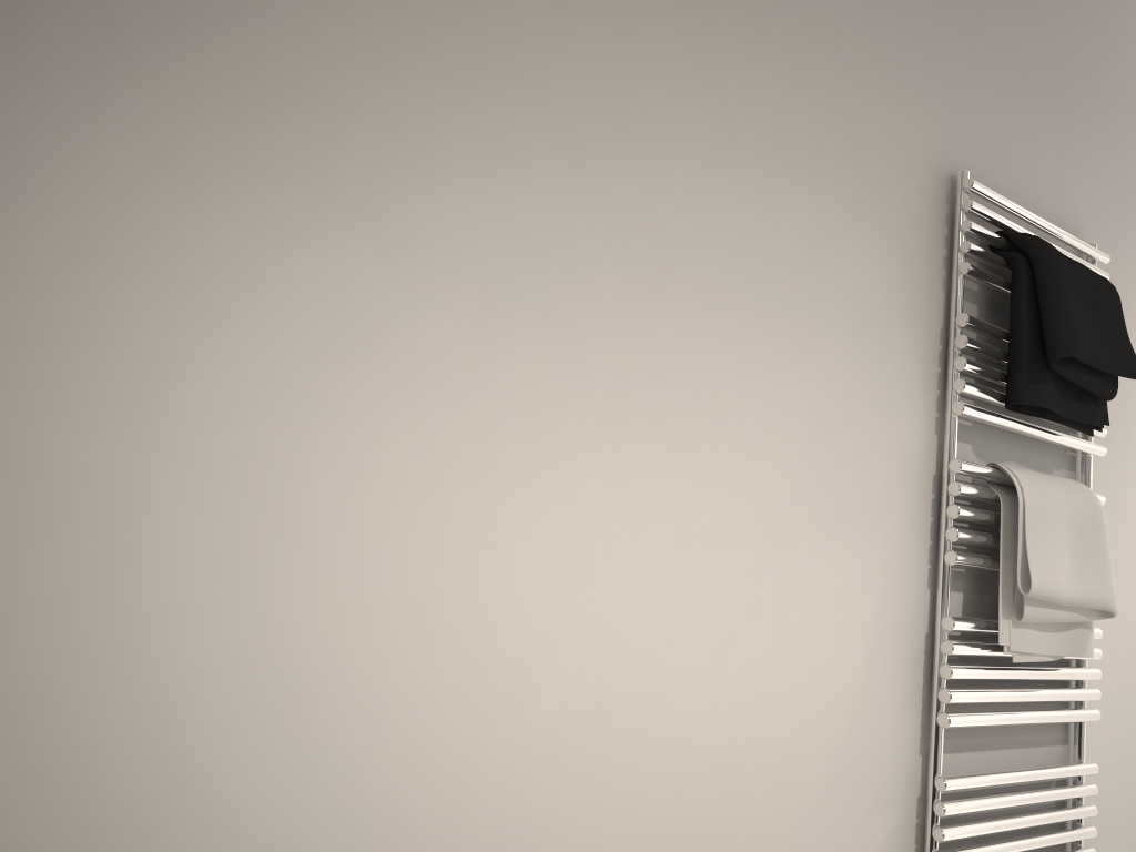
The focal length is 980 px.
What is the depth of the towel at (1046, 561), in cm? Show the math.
Edges: (1047, 473), (1054, 659)
Actual span ≈ 30.1 cm
Span in pixels = √((1054 - 1047)² + (659 - 473)²) = 186 px
Distance from the camera = focal length × actual span / span in pixels = 980 × 30.1 / 186 = 158.6 cm
